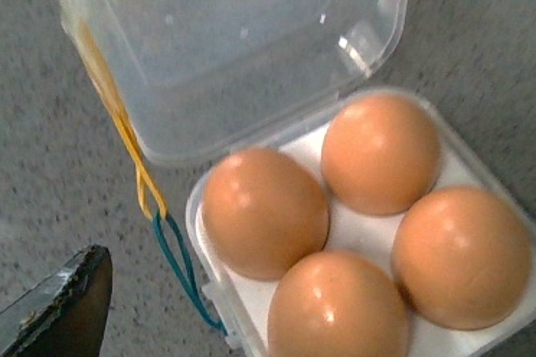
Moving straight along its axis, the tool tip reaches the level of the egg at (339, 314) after 0.03 meters.
